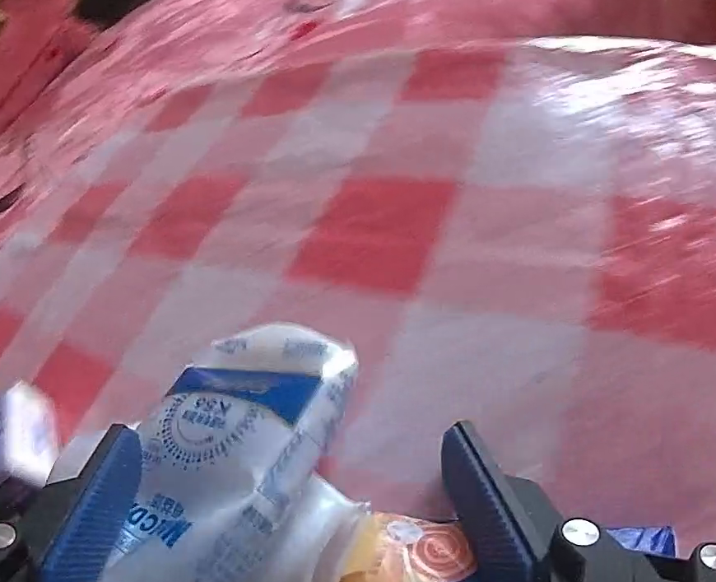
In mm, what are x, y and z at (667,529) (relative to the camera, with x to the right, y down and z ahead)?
(73, 54, 92)

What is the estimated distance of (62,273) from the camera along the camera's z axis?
27.3cm

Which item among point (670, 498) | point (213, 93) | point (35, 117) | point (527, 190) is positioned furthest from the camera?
point (35, 117)

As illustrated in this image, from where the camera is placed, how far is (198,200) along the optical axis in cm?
26.1

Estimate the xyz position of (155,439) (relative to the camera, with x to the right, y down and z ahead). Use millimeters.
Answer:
(-49, 37, 115)

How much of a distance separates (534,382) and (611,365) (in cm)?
2.3

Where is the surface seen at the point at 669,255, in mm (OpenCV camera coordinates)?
(101, -12, 141)

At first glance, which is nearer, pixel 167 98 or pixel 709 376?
pixel 709 376

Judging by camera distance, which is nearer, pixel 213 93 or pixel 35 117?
pixel 213 93

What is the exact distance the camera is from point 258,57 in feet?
2.105

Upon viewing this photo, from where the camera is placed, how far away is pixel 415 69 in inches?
10.48

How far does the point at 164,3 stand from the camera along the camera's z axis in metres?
1.390

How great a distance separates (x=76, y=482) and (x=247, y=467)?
36mm

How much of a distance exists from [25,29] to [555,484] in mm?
1841

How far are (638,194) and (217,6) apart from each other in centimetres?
110.8

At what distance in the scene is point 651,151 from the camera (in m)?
0.169

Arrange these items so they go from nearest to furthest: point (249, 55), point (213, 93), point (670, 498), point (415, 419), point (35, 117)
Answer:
point (670, 498) → point (415, 419) → point (213, 93) → point (249, 55) → point (35, 117)

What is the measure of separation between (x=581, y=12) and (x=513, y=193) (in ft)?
1.720

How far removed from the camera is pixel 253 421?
0.361 ft

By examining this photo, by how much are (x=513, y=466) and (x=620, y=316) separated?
2.15 inches

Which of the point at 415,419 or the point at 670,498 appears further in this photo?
the point at 415,419

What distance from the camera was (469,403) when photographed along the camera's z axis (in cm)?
13.8

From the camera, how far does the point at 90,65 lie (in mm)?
1235
